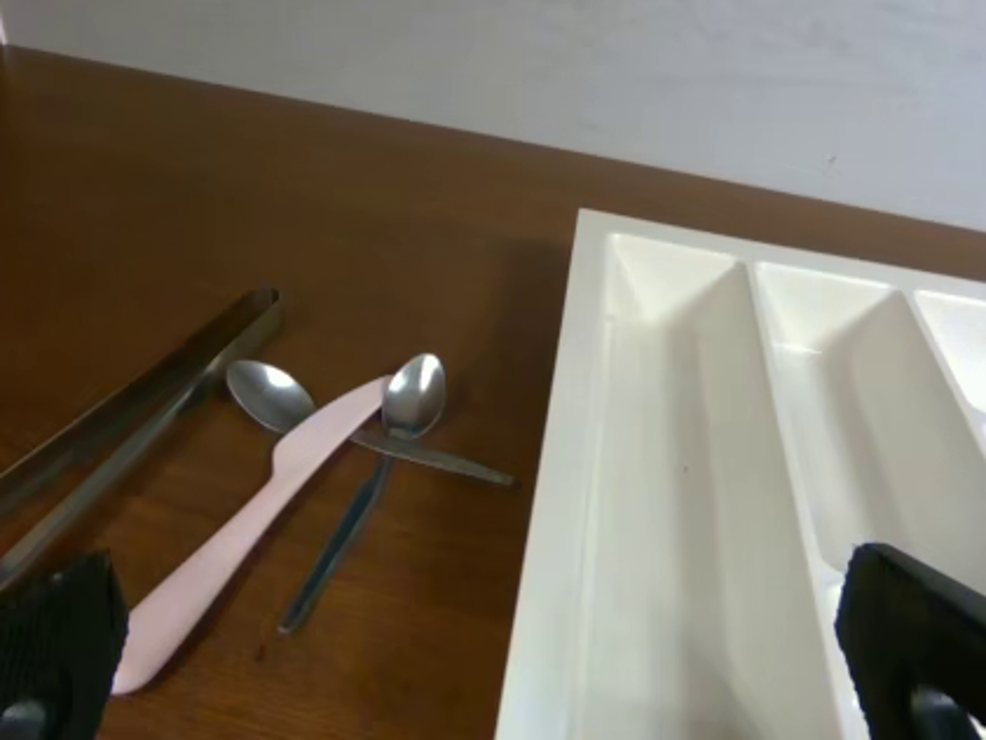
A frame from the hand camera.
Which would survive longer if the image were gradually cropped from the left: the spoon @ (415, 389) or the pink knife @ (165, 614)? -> the spoon
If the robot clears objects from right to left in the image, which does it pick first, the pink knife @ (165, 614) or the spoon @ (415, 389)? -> the spoon
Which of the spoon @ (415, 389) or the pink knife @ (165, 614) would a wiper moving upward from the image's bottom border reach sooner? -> the pink knife
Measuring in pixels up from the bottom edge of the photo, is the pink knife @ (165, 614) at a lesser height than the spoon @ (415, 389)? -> yes
